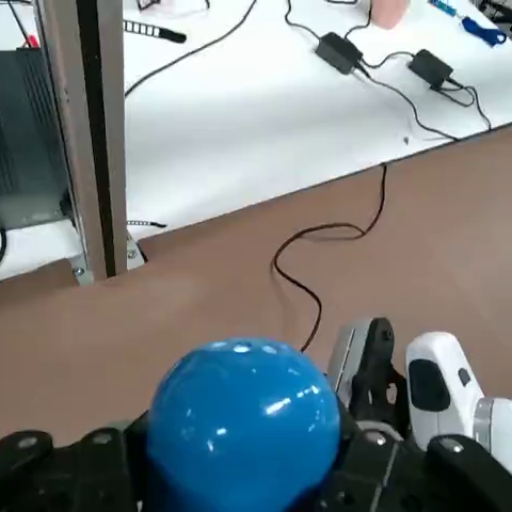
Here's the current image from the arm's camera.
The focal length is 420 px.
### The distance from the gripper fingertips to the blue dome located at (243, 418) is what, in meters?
Approximately 0.06 m.

